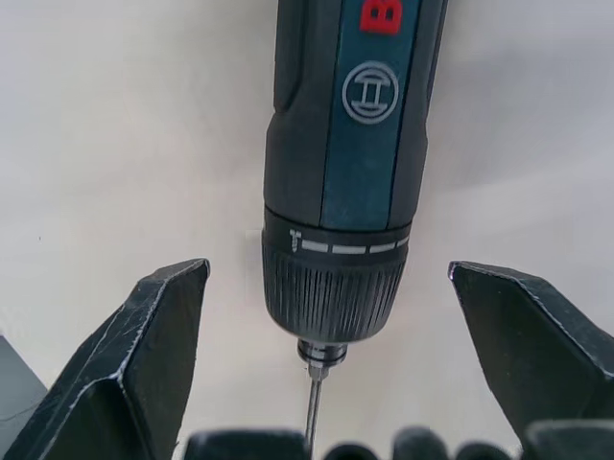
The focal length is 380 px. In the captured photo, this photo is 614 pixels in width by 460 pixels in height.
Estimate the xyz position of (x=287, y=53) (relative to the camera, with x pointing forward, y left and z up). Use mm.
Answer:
(87, 6, 41)

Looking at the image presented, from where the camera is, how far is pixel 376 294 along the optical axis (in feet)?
0.34

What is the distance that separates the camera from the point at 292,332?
0.344ft

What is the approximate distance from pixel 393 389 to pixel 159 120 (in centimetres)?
11.2

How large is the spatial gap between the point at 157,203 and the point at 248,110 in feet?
0.14

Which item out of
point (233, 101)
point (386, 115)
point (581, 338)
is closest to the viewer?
point (581, 338)

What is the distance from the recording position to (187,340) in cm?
8.8

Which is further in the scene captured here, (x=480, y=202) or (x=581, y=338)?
(x=480, y=202)

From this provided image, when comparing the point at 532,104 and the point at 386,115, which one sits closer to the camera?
the point at 386,115

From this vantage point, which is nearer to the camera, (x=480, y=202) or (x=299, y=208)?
(x=299, y=208)

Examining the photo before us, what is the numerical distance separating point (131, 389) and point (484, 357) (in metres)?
0.08

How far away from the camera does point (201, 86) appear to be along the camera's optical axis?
0.354 ft

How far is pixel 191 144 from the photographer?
0.12 m

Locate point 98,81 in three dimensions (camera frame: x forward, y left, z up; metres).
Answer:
(0.107, 0.062, 0.043)

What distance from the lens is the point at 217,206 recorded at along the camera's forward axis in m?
0.12

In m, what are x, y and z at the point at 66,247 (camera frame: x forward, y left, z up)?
(0.127, 0.083, -0.006)

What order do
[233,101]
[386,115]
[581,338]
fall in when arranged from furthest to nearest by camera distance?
[233,101]
[386,115]
[581,338]

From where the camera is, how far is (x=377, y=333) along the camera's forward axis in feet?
0.36

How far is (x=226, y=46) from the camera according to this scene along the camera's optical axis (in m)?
0.10

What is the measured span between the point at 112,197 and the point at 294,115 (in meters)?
0.07

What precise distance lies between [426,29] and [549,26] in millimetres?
49

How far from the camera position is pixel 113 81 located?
4.22 inches

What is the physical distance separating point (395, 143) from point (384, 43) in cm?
2.2
